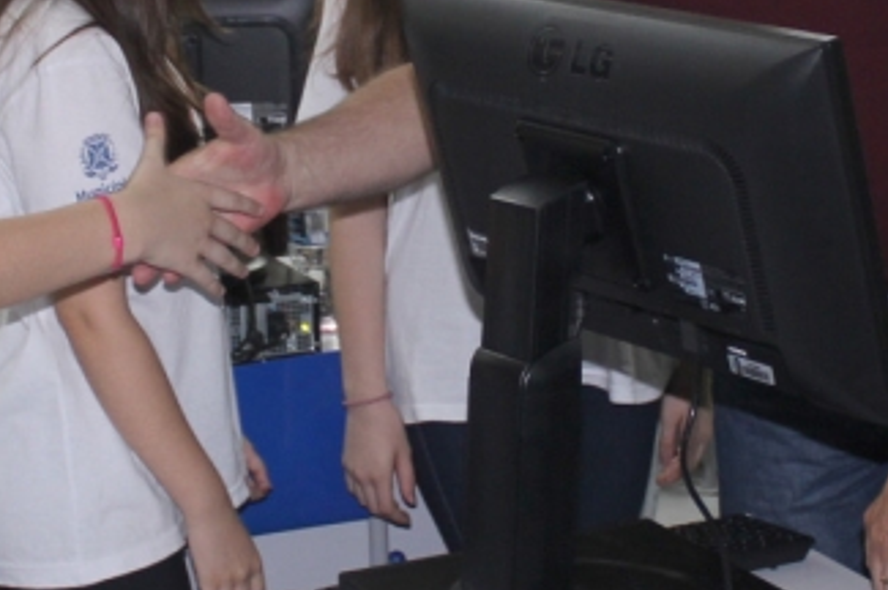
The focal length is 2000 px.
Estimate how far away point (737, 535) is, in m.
1.679
